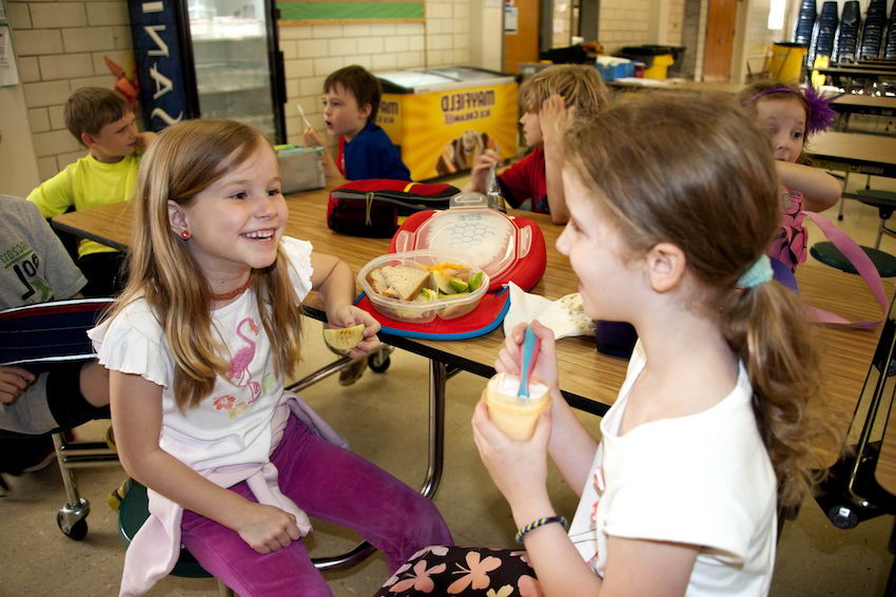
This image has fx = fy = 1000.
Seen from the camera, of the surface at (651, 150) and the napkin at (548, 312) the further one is the napkin at (548, 312).
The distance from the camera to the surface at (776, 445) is 1.29 m.
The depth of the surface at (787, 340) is 1.26 m.
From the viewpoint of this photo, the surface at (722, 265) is 1.24 m away.
